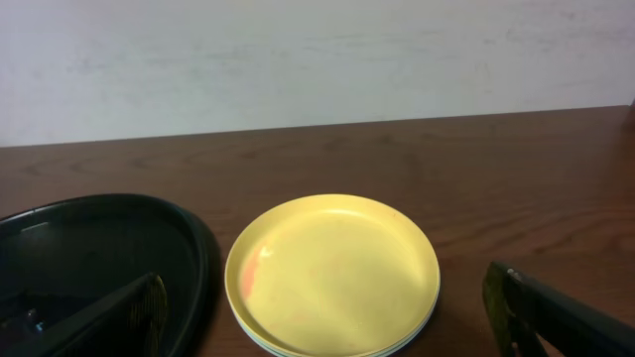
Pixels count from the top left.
- how far away is the yellow plate seen at (332, 273) from the camera in this shot
Use centimetres.
- Approximately 29.9 centimeters.
- Next: the surface at (472, 29) or the surface at (152, 130), which is closer to the camera?
- The surface at (472, 29) is nearer.
- please estimate depth for the surface at (586, 258)
Use centimetres.
- That's 29.9 centimeters.
- What's farther from the viewpoint: the surface at (261, 170) or the surface at (102, 84)?
- The surface at (102, 84) sits farther back.
- depth of the surface at (477, 208)
Use centimetres.
- Roughly 37.2 centimeters from the viewpoint.
- the surface at (600, 166) further than 30 centimeters from cam
- yes
- Distance of the yellow plate seen at (332, 273) relative to the surface at (152, 130), in centimetres?
- roughly 49.7 centimeters
- Checking: how far is the surface at (102, 84) from the surface at (600, 166), in centimetres?
- Approximately 79.1 centimeters.
